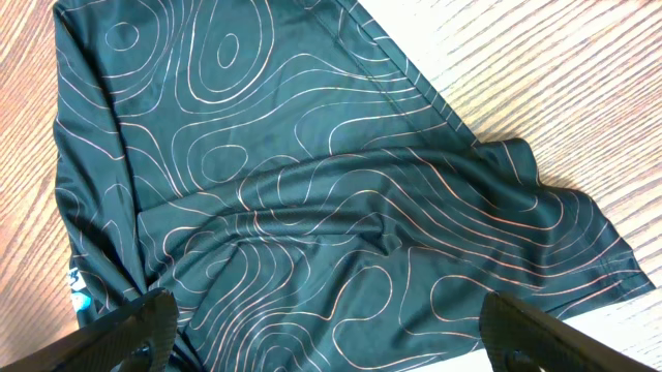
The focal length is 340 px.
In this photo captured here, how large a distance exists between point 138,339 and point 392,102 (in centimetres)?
20.4

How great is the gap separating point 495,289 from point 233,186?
0.22 m

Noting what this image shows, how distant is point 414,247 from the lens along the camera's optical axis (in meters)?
0.25

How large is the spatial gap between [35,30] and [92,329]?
336 mm

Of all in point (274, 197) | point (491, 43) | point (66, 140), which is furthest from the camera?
point (66, 140)

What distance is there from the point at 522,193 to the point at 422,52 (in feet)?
0.38

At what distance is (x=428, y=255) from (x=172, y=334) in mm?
197

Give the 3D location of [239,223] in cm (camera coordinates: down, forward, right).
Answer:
(3.2, 27.7, -7.3)

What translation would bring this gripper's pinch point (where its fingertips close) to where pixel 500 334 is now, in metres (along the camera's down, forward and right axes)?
(0.003, -0.010, 0.044)

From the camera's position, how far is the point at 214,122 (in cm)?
26.6

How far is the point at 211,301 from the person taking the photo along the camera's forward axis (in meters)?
0.30

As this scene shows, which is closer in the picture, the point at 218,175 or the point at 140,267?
the point at 218,175

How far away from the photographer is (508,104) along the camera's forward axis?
0.718 ft

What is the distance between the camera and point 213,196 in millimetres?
279

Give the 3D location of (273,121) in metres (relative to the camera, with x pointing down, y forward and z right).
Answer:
(-0.048, 0.256, -0.041)

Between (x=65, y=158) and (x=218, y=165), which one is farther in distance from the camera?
(x=65, y=158)

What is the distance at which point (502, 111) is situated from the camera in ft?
0.72

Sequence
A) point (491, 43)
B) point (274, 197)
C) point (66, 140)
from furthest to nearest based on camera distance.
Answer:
point (66, 140) → point (274, 197) → point (491, 43)

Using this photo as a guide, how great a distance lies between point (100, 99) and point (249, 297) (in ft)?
0.69

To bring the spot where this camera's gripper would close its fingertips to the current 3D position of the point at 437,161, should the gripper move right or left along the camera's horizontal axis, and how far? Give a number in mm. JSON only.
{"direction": "right", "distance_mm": 76}

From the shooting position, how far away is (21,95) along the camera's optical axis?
300 millimetres

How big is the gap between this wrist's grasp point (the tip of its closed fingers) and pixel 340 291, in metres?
0.18

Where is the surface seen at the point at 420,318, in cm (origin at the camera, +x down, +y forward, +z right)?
(10.5, 26.3, 7.3)

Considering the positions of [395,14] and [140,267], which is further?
[140,267]

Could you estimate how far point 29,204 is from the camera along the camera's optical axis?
1.068 feet

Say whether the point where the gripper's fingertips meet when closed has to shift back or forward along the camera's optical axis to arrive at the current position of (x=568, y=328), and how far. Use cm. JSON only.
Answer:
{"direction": "back", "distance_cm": 2.6}

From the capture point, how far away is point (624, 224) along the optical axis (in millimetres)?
219
